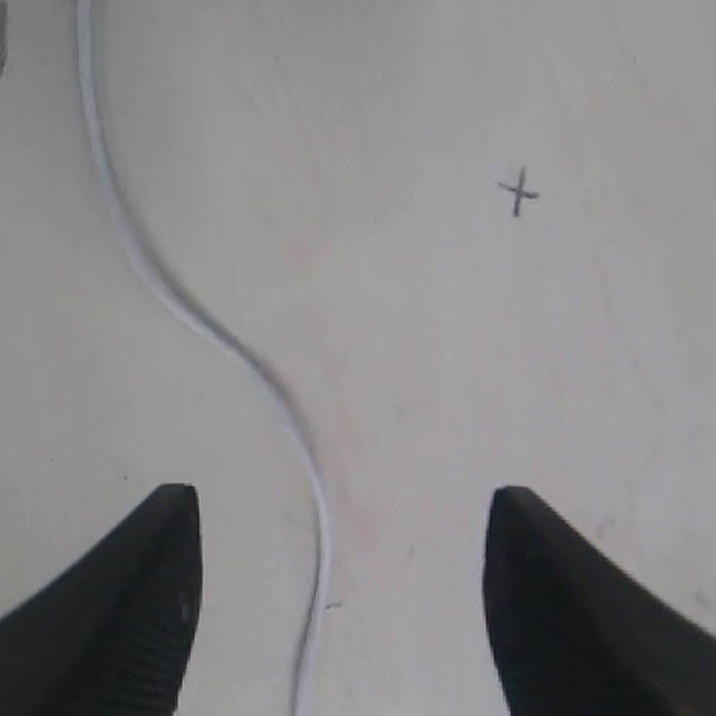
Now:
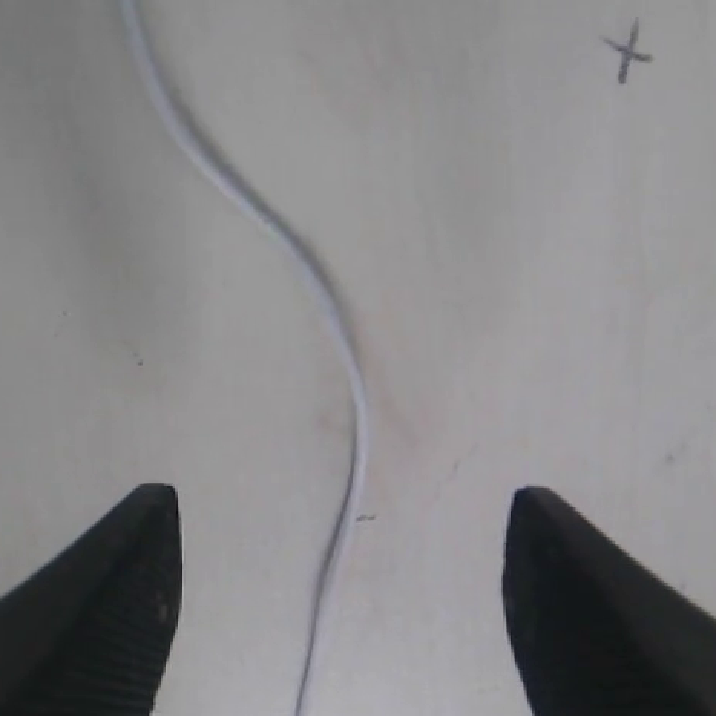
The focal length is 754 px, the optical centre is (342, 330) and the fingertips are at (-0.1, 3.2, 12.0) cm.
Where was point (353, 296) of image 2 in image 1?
[309, 411]
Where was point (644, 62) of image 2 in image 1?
[533, 199]
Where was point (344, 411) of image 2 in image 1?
[308, 510]
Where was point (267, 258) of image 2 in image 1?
[232, 380]
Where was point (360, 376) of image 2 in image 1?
[319, 478]
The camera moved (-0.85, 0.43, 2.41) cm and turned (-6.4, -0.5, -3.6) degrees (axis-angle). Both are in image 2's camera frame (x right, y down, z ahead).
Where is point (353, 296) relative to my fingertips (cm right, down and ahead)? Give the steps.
Same point in image 1: (309, 411)
Lens distortion: small
Corrected for the turn = (309, 411) rotated by (6.4, 0.5, 3.6) degrees = (313, 324)
Disparity in x = 313 - 353 = -40 px
Pixels from centre = 313 - 342 = -29 px
Depth = (focal length * move right - pixels from centre * move ahead) / disparity = (754 * (-0.85) - (-29) * 2.41) / (-40) = (-640.9 - (-69.89)) / (-40) = -571.01 / (-40) = 14.3 cm
Right of the camera = (x - centre x) * depth / focal length = (353 - 342) * 14.3 / 754 = 0.2 cm
Down from the camera = (y - centre y) * depth / focal length = (296 - 330) * 14.3 / 754 = -0.6 cm
From the fingertips = (right, down, depth) - fingertips = (0.2, -0.6, 14.3) - (-0.1, 3.2, 12.0) = (0.3, -3.8, 2.3) cm
Between the fingers? no
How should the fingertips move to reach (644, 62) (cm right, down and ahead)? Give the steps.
Same point in image 1: (533, 199)
Lens distortion: small
Corrected for the turn = (533, 199) rotated by (6.4, 0.5, 3.6) degrees = (556, 123)
Disparity in x = 556 - 644 = -88 px
Pixels from centre = 556 - 342 = 214 px
Depth = (focal length * move right - pixels from centre * move ahead) / disparity = (754 * (-0.85) - 214 * 2.41) / (-88) = (-640.9 - 515.74) / (-88) = -1156.64 / (-88) = 13.1 cm
Right of the camera = (x - centre x) * depth / focal length = (644 - 342) * 13.1 / 754 = 5.2 cm
Down from the camera = (y - centre y) * depth / focal length = (62 - 330) * 13.1 / 754 = -4.7 cm
From the fingertips = (right, down, depth) - fingertips = (5.2, -4.7, 13.1) - (-0.1, 3.2, 12.0) = (5.3, -7.9, 1.1) cm
Between the fingers? no
